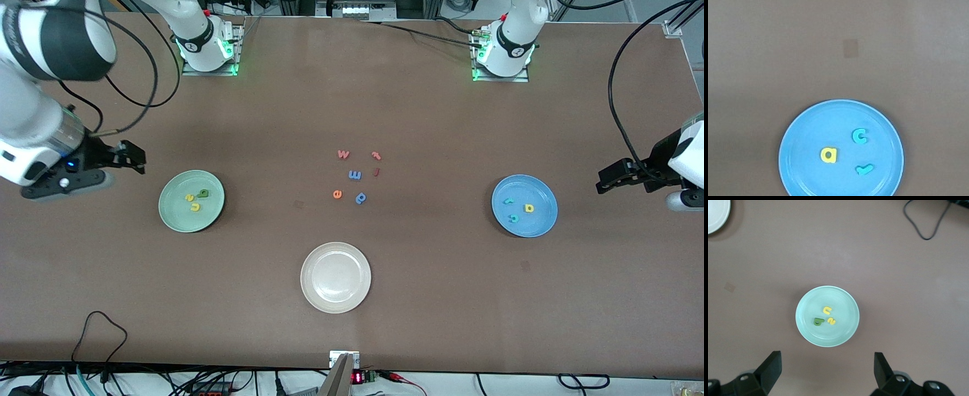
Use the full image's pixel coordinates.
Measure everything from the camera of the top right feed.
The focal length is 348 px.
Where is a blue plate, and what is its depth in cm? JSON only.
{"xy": [824, 191], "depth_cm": 56.8}
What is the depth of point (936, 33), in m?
0.561
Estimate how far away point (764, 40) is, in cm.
55.7
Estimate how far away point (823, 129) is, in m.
0.563
